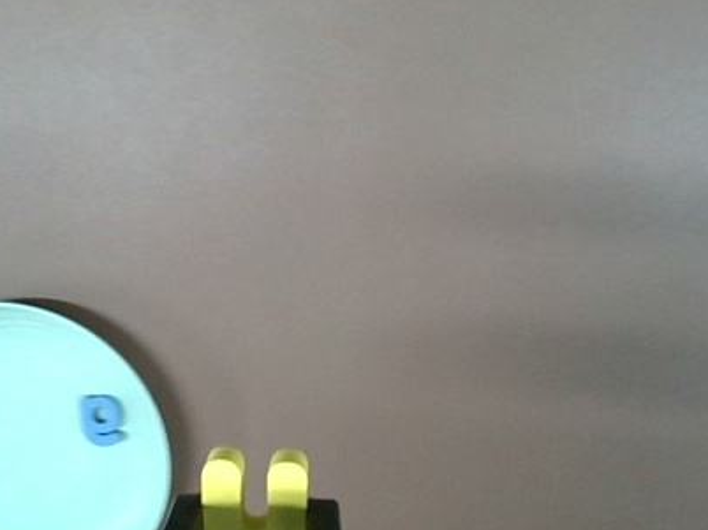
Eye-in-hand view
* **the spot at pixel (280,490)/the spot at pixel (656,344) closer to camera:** spot at pixel (280,490)
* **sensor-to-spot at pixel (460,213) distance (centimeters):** 40.1
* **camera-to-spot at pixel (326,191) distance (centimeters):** 40.0
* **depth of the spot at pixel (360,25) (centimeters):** 38.4
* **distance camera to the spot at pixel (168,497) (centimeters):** 40.7
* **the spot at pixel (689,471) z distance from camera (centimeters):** 42.6
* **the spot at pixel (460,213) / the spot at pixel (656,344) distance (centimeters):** 13.9
